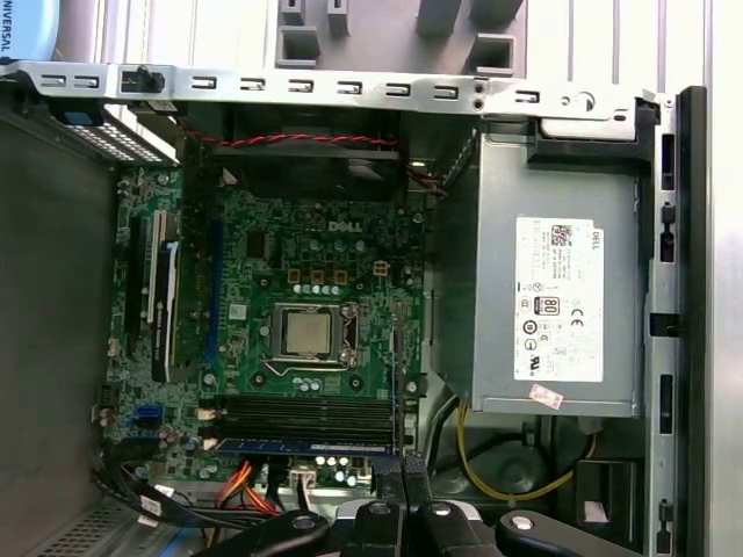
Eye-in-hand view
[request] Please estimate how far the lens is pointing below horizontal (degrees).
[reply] ~86 deg
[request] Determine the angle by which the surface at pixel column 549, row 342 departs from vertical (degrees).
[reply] ~89 deg
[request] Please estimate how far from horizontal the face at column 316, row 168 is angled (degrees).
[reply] ~87 deg
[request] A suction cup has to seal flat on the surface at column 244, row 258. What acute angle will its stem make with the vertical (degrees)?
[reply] ~7 deg
